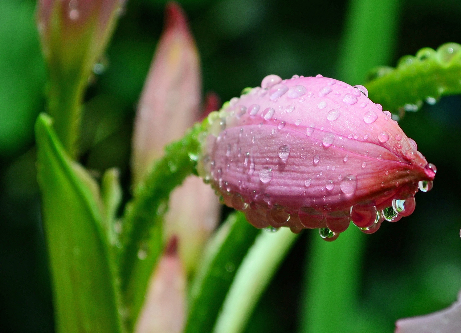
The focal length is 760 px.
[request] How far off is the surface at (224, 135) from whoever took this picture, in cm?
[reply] 13.7 cm.
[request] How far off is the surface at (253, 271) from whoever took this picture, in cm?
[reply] 21.0 cm.
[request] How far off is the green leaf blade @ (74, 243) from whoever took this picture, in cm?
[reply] 16.4 cm.
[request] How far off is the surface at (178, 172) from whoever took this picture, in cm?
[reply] 15.4 cm.
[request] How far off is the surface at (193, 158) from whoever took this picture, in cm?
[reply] 14.8 cm.
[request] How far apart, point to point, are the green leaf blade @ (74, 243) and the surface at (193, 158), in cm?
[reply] 3.6 cm.
